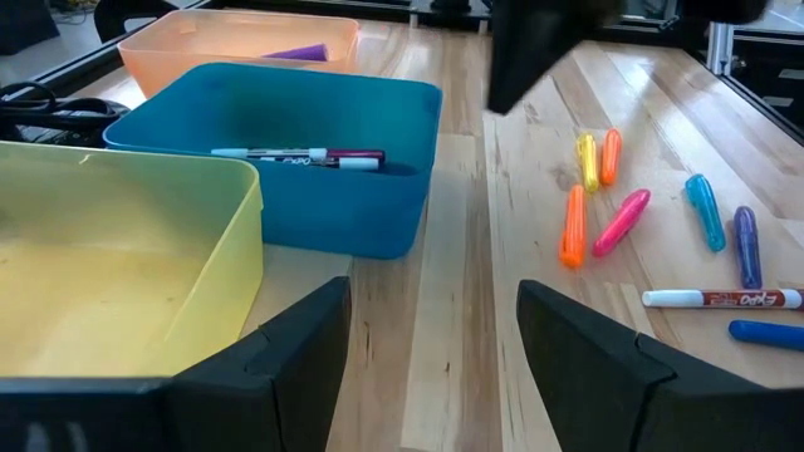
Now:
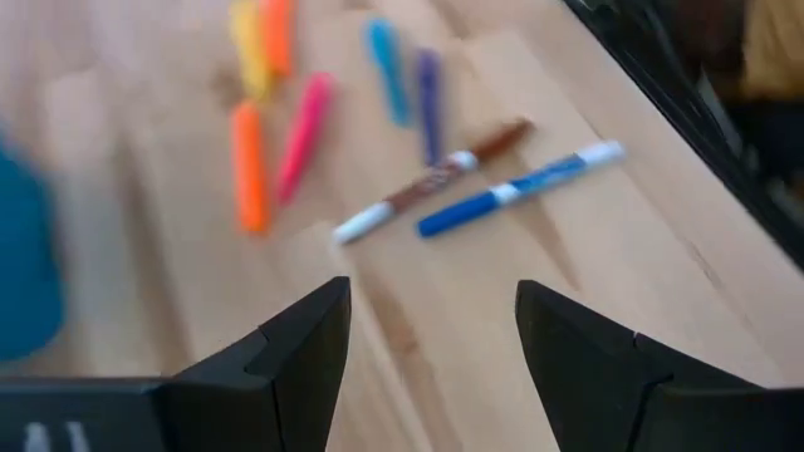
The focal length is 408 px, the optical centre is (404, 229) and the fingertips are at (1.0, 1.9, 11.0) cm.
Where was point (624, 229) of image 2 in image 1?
out of view
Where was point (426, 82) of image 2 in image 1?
[742, 227]
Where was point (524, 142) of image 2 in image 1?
out of view
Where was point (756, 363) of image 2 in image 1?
out of view
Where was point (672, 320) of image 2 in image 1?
out of view
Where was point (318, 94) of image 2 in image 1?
[638, 202]
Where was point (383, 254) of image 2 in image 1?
[688, 331]
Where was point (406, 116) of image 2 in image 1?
[720, 243]
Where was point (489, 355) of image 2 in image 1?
out of view
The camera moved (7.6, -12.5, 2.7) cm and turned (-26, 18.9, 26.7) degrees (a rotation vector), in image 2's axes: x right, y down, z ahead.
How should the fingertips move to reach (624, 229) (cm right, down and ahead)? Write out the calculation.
Match in image 1: out of view, so can't triangulate
Depth ≈ 23.9 cm
Right of the camera = (x - centre x) × depth / focal length = (624 - 404) × 23.9 / 408 = 12.9 cm
Down from the camera = (y - centre y) × depth / focal length = (229 - 229) × 23.9 / 408 = 0.0 cm
Offset = (right, down, depth) - fingertips = (12.9, 0.0, 23.9) - (1.0, 1.9, 11.0) = (11.9, -1.9, 12.9) cm
Between the fingers? no
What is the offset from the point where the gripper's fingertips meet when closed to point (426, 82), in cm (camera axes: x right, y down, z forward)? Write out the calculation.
Match in image 1: (742, 227)
Lens distortion: small
Without the rotation = (742, 227) rotated by (26, -18.9, -26.7) degrees = (523, -76)
Disparity in y = -76 - 82 = -158 px
Pixels from centre = -76 - 229 = -305 px
Depth = (focal length × move down - pixels from centre × move ahead) / disparity = (408 × (-12.5) - (-305) × 2.7) / (-158) = (-5100 - (-823.5)) / (-158) = -4276.5 / (-158) = 27.1 cm
Right of the camera = (x - centre x) × depth / focal length = (426 - 404) × 27.1 / 408 = 1.5 cm
Down from the camera = (y - centre y) × depth / focal length = (82 - 229) × 27.1 / 408 = -9.8 cm
Offset = (right, down, depth) - fingertips = (1.5, -9.8, 27.1) - (1.0, 1.9, 11.0) = (0.5, -11.7, 16.1) cm
Between the fingers? no
